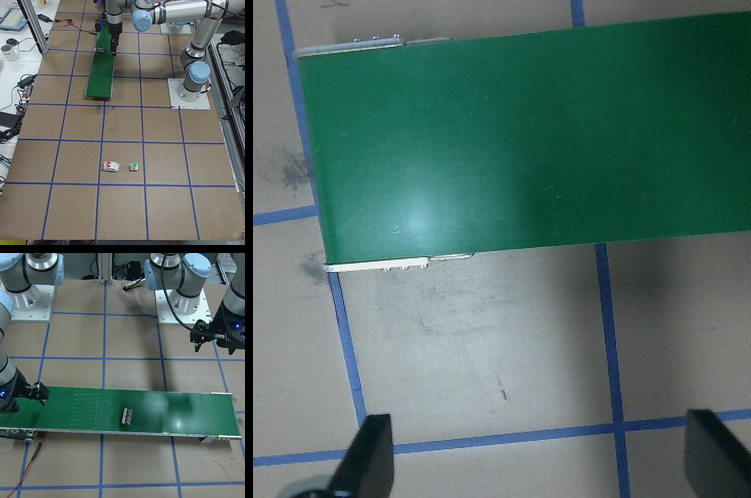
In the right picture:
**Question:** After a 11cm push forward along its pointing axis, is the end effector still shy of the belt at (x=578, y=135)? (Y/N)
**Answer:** Y

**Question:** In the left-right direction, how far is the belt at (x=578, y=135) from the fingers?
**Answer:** 1.8in to the right

